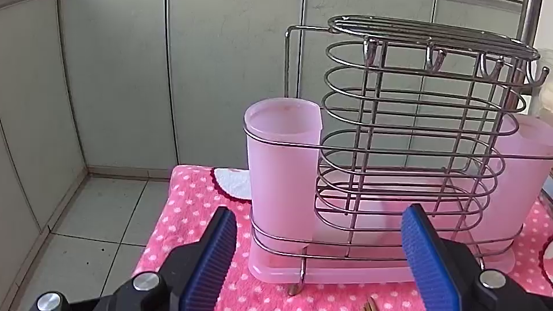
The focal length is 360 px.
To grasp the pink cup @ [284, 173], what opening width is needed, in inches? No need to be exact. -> About 2 inches.
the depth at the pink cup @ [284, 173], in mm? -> About 260 millimetres.
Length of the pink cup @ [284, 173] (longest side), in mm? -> About 119 millimetres.
